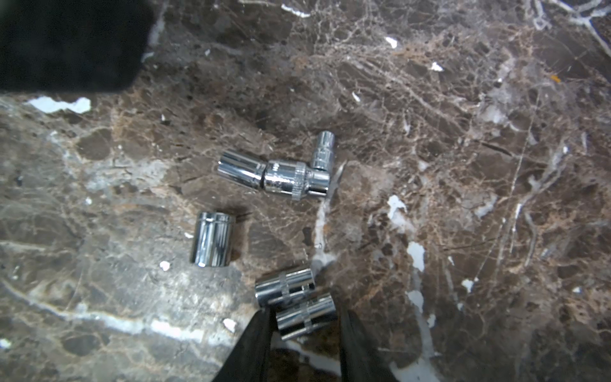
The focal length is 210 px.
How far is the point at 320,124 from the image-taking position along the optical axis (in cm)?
11.4

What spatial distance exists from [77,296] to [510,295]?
0.667 feet

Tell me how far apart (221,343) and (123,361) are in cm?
4.2

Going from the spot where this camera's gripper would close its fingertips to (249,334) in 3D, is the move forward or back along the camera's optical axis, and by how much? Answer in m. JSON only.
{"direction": "back", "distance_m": 0.019}

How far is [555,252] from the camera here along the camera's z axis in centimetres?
10.9

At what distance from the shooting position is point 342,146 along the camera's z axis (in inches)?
4.44

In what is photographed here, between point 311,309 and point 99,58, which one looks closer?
point 311,309

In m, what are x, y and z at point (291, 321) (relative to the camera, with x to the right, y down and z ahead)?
(-0.005, 0.050, 0.091)

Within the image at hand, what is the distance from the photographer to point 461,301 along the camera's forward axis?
0.340ft

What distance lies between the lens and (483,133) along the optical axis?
0.118 meters

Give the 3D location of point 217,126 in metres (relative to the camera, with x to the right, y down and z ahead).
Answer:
(-0.044, -0.033, 0.111)

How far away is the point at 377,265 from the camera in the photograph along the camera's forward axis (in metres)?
0.104

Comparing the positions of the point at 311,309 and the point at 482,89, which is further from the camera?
the point at 482,89

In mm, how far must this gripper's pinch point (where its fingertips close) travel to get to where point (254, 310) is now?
23

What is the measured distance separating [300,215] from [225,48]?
9.5cm

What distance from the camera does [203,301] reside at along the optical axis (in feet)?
0.321

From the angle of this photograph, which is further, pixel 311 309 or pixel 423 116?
pixel 423 116

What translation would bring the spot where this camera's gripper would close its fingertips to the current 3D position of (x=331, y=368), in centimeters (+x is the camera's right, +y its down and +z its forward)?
(1.3, 2.2, 0.1)

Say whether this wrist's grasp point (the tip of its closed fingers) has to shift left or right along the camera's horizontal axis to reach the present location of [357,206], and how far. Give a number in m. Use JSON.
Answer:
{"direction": "right", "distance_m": 0.027}

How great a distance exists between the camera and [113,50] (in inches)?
4.52

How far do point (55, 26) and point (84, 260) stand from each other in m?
0.118

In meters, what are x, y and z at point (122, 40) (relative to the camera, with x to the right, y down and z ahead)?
(-0.098, -0.078, 0.116)

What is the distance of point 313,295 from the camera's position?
3.95 inches

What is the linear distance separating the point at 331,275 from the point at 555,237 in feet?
0.388

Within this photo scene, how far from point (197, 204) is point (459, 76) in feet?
0.517
